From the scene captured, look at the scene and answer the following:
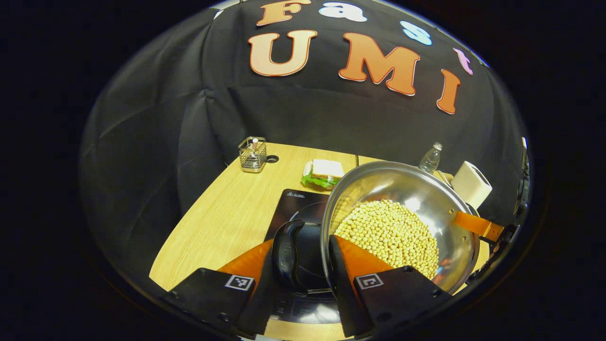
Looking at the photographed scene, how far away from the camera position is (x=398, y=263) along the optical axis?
0.14 m

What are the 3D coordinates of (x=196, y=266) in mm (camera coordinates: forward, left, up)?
(196, 224, -224)

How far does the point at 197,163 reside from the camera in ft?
2.16

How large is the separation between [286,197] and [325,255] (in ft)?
0.85

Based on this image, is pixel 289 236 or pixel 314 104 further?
pixel 314 104

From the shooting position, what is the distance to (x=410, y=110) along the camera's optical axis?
0.53m

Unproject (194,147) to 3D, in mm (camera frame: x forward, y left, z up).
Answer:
(615, 549, 144)

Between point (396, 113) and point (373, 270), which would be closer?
point (373, 270)

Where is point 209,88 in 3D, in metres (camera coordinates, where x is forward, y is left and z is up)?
(0.544, 0.475, 0.482)

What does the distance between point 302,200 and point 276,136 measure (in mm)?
539

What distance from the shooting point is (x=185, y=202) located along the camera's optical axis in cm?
63.0

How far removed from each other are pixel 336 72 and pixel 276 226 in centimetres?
67.9

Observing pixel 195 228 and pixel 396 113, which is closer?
pixel 195 228

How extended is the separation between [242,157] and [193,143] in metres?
0.38

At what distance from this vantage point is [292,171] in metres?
0.54

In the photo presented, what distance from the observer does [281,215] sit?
0.31 meters

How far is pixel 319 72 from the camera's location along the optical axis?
20.42 inches

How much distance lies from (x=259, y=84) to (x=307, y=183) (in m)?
0.58

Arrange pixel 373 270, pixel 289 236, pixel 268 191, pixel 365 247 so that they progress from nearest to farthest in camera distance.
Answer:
1. pixel 373 270
2. pixel 289 236
3. pixel 365 247
4. pixel 268 191

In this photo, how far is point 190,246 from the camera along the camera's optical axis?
23.6cm

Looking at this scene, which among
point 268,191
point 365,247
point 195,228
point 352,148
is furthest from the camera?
point 352,148

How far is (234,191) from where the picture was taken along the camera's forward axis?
1.376 feet

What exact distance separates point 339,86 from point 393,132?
14.15 inches
